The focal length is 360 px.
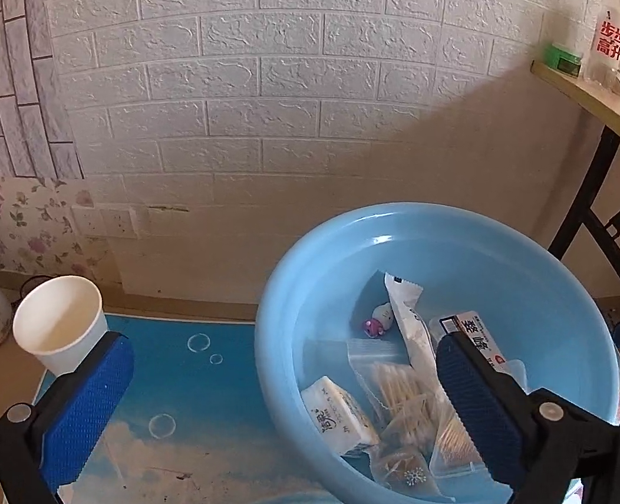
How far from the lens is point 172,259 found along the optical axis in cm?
82.7

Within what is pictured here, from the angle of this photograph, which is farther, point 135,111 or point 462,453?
point 135,111

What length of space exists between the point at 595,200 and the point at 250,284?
0.81 meters

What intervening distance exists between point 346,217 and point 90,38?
56.5cm

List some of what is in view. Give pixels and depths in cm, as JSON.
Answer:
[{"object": "white brick-pattern wall", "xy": [286, 6], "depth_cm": 46.4}, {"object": "small table", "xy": [168, 420], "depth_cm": 23.8}]

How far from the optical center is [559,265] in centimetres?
25.2

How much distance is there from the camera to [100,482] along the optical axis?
18.9 cm

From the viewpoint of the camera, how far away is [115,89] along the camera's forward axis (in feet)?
1.76

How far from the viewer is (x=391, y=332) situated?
0.30 meters

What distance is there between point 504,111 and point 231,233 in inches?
24.14

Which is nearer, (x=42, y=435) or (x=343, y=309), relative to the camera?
(x=42, y=435)

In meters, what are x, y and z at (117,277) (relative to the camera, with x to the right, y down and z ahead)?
(-0.516, 0.076, 0.879)

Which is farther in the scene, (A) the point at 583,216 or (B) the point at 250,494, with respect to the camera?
(A) the point at 583,216

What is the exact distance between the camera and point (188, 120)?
1.943 feet

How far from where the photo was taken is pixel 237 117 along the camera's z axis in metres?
0.59

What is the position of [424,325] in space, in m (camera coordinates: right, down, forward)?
(0.095, 0.061, 0.287)

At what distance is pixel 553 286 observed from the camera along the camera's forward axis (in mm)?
251

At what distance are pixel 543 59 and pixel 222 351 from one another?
2.258ft
